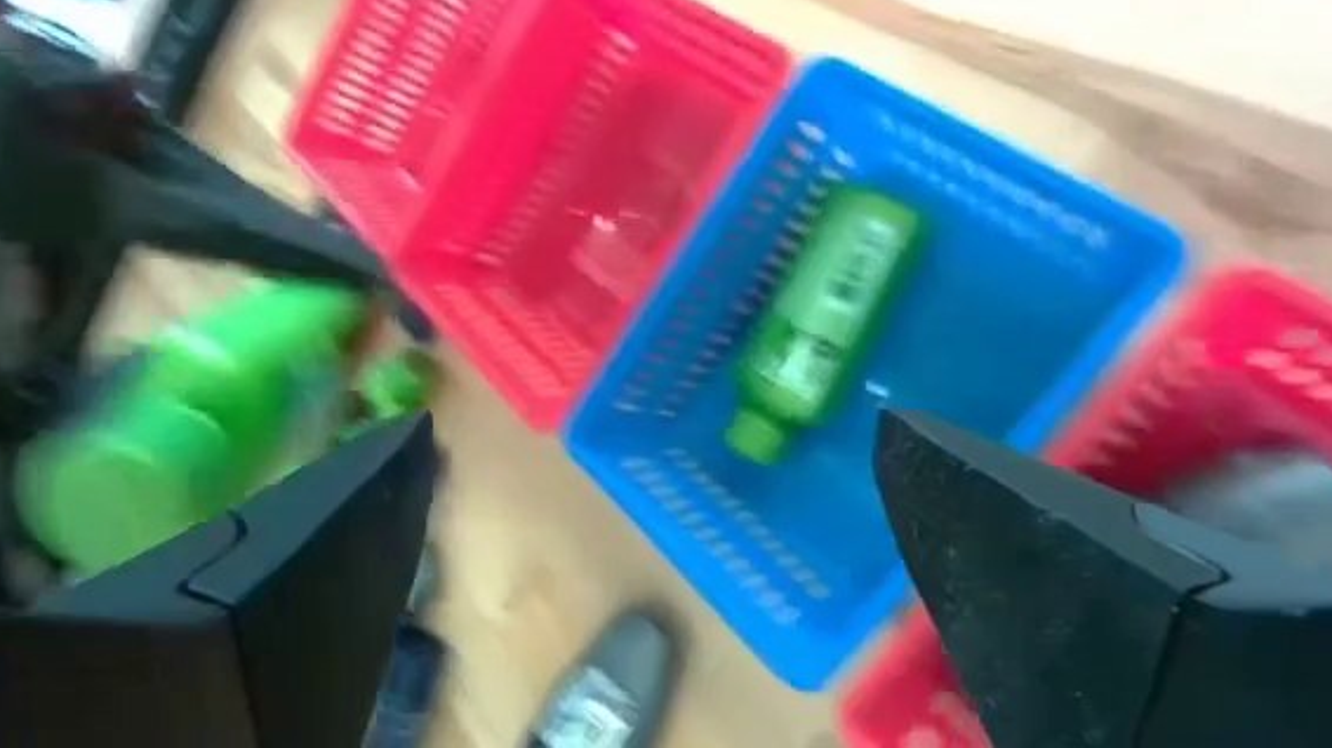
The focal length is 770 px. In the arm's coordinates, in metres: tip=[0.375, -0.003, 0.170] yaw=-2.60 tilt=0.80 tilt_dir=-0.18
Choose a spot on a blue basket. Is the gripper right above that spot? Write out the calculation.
Blue basket: pixel (1043, 266)
Going straight down, the gripper lands at: (965, 438)
Gap right in the image ≈ 0.026 m
Gap up in the image ≈ 0.053 m
Image right, in the arm's axes = (cos(yaw), sin(yaw)) = (cos(-2.60), sin(-2.60)) = (-0.857, -0.516)
Image up, in the arm's axes = (-sin(yaw), cos(yaw)) = (0.516, -0.857)
Move = gap right · image right + gap up · image up = 0.026 · (-0.857, -0.516) + 0.053 · (0.516, -0.857) = (0.005, -0.059) m
Target = tip + move = (0.375, -0.003) + (0.005, -0.059) = (0.380, -0.062) m
Distance to move = √(0.005² + (-0.059)²) = 0.059 m
Lined up (within 0.02 m)? 0.059 ≥ 0.02, so no
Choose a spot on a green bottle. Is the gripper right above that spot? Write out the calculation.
Green bottle: pixel (815, 332)
Going straight down, the gripper lands at: (965, 438)
Gap right in the image ≈ -0.037 m
Gap up in the image ≈ 0.034 m
Image right, in the arm's axes = (cos(yaw), sin(yaw)) = (cos(-2.60), sin(-2.60)) = (-0.857, -0.516)
Image up, in the arm's axes = (-sin(yaw), cos(yaw)) = (0.516, -0.857)
Move = gap right · image right + gap up · image up = -0.037 · (-0.857, -0.516) + 0.034 · (0.516, -0.857) = (0.049, -0.010) m
Target = tip + move = (0.375, -0.003) + (0.049, -0.010) = (0.424, -0.013) m
Distance to move = √(0.049² + (-0.010)²) = 0.050 m
Lined up (within 0.02 m)? 0.050 ≥ 0.02, so no
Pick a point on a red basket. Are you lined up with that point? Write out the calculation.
Red basket: pixel (537, 102)
Going straight down, the gripper lands at: (965, 438)
Gap right in the image ≈ -0.149 m
Gap up in the image ≈ 0.138 m
Image right, in the arm's axes = (cos(yaw), sin(yaw)) = (cos(-2.60), sin(-2.60)) = (-0.857, -0.516)
Image up, in the arm's axes = (-sin(yaw), cos(yaw)) = (0.516, -0.857)
Move = gap right · image right + gap up · image up = -0.149 · (-0.857, -0.516) + 0.138 · (0.516, -0.857) = (0.199, -0.041) m
Target = tip + move = (0.375, -0.003) + (0.199, -0.041) = (0.574, -0.044) m
Distance to move = √(0.199² + (-0.041)²) = 0.203 m
Lined up (within 0.02 m)? 0.203 ≥ 0.02, so no
